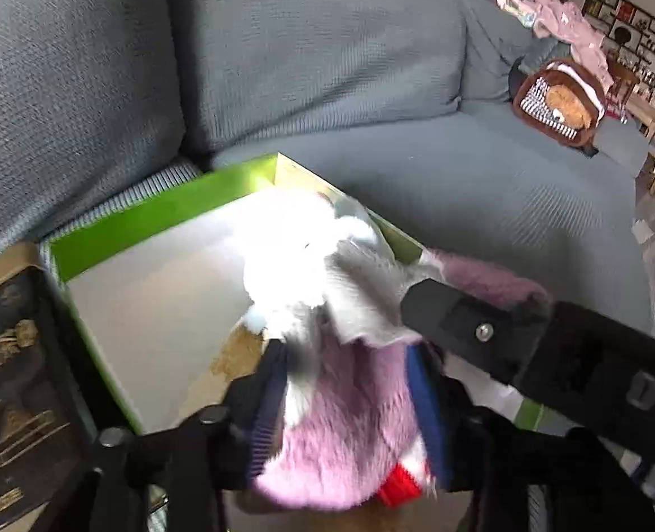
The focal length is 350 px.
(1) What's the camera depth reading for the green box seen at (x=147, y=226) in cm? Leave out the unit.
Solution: 21.1
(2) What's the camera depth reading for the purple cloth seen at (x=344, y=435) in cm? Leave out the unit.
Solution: 11.7
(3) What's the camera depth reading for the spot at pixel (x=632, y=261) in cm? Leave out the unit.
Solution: 41.6
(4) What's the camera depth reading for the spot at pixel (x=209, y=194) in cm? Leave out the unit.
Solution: 24.0
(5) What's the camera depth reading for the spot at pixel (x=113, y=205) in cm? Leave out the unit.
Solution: 29.9
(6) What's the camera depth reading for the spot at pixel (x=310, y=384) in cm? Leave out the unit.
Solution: 12.5
